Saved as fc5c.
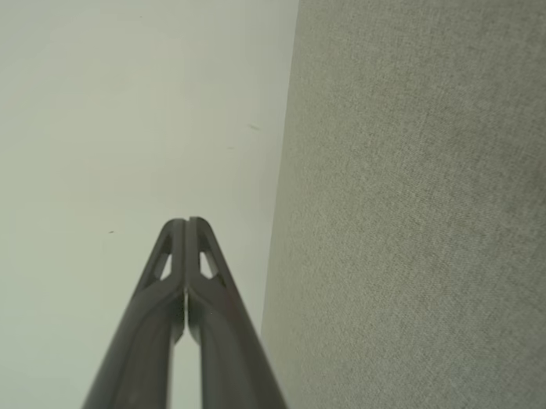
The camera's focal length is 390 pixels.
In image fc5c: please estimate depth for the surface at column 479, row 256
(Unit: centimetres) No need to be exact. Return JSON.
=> {"answer_cm": 18}
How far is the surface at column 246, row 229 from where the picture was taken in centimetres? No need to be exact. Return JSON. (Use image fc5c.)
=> {"answer_cm": 68}
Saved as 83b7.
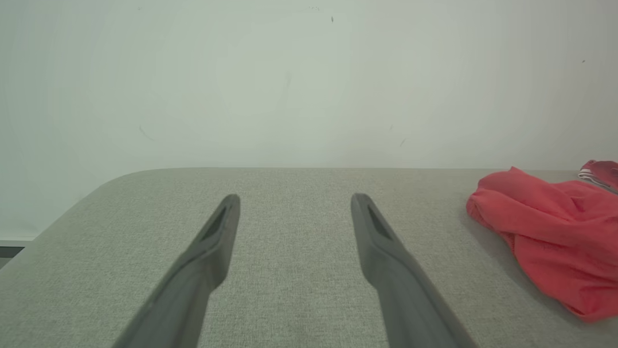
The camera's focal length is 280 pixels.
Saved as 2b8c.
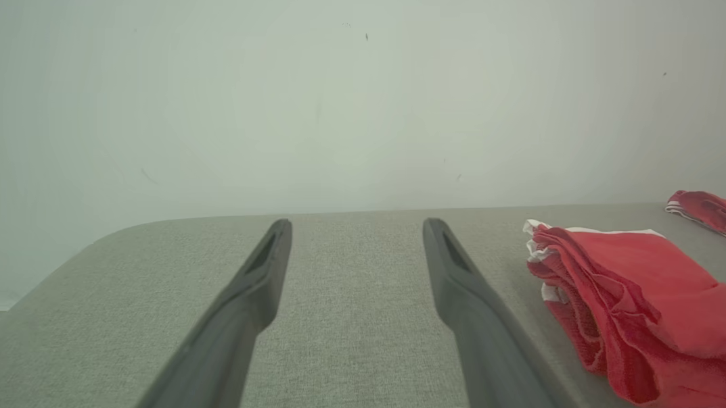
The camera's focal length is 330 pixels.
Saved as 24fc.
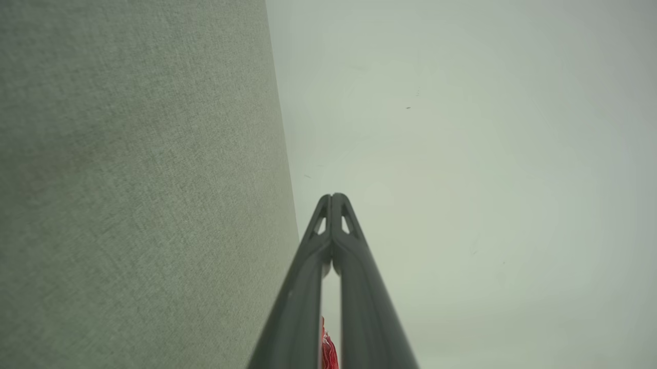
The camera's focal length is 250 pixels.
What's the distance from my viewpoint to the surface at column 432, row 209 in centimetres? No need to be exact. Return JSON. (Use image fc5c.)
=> {"answer_cm": 20}
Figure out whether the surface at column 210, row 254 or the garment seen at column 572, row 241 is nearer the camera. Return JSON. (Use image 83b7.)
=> {"answer": "surface at column 210, row 254"}
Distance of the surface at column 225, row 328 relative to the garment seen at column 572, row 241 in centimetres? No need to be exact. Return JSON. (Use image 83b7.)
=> {"answer_cm": 30}
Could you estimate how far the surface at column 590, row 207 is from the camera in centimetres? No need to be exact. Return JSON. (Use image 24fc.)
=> {"answer_cm": 48}
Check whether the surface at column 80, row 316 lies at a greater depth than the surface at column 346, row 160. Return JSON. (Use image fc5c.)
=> {"answer": true}
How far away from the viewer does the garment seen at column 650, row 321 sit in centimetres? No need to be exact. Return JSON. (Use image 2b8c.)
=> {"answer_cm": 19}
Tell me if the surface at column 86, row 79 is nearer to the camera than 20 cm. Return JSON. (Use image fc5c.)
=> {"answer": false}
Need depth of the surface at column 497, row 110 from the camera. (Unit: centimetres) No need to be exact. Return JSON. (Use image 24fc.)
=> {"answer_cm": 41}
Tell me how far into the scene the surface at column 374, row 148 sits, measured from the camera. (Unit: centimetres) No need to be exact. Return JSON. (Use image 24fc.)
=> {"answer_cm": 46}
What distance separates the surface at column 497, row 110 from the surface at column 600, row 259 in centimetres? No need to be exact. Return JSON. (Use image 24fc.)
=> {"answer_cm": 45}
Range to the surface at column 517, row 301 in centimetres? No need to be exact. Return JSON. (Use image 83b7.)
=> {"answer_cm": 24}
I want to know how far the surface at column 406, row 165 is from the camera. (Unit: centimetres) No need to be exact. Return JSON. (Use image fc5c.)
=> {"answer_cm": 22}
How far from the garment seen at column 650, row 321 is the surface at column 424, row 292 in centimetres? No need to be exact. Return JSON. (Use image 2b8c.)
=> {"answer_cm": 16}
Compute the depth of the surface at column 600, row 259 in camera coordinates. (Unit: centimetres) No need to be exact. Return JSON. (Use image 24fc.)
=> {"answer_cm": 53}
